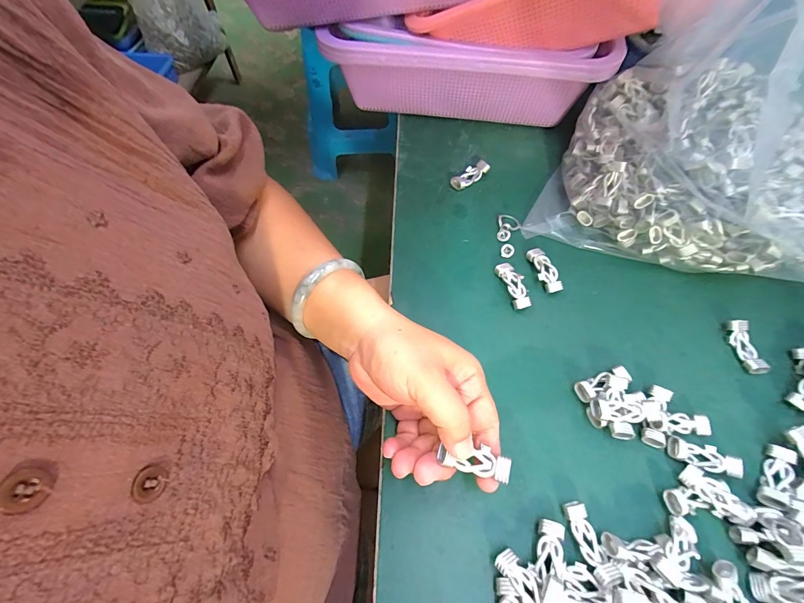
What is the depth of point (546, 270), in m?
0.318
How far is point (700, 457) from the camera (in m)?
0.247
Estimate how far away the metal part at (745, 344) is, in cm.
29.1
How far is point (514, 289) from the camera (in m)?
0.309
